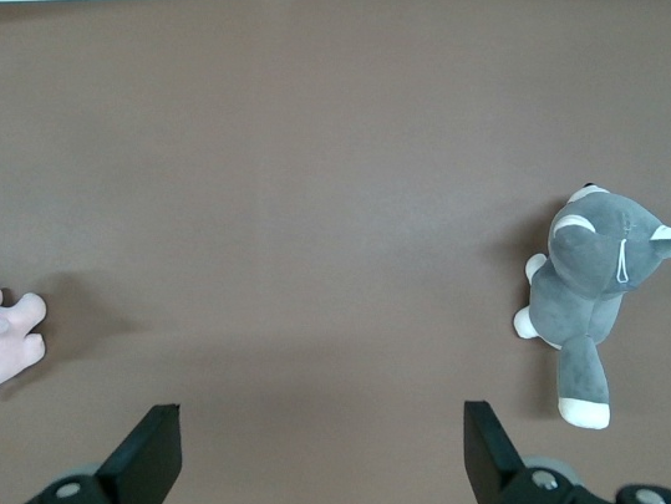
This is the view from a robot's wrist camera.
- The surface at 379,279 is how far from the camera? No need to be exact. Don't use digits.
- Sixty-five centimetres
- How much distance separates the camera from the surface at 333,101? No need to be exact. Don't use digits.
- Sixty-six centimetres
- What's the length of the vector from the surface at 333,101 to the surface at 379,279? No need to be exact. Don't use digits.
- Twenty-five centimetres
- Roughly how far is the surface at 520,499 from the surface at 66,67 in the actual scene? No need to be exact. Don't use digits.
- Seventy-eight centimetres
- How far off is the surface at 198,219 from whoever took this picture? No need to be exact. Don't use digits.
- Sixty-six centimetres
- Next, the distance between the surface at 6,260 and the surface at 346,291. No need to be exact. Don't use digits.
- Forty-seven centimetres
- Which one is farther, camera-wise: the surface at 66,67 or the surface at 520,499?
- The surface at 66,67
